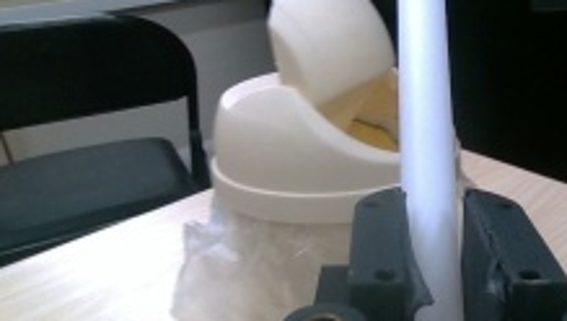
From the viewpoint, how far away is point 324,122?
0.255 meters

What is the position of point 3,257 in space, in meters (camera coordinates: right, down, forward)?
(-0.470, 0.169, 1.039)

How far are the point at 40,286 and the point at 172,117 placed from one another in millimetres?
1336

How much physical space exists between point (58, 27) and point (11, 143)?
2.384 ft

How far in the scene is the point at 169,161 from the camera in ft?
4.122

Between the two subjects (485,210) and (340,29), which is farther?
(340,29)

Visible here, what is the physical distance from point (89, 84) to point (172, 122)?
80.1 centimetres

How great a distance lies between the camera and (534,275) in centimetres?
7.4

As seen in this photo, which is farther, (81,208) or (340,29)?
(81,208)

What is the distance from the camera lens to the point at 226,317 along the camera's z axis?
303 mm

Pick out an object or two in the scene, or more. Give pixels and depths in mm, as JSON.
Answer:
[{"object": "thin plastic liner", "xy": [218, 267], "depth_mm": 295}, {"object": "bin", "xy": [283, 146], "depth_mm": 259}, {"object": "tube", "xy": [425, 86], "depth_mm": 120}]

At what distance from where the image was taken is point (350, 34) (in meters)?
0.271

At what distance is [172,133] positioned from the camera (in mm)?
1793

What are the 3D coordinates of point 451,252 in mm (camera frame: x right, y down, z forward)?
(32, 17, 101)

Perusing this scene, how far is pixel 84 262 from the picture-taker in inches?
19.33

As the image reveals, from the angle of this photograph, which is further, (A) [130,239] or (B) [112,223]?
(B) [112,223]

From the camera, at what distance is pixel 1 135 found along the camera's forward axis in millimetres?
1480

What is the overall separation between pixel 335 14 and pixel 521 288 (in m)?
0.215
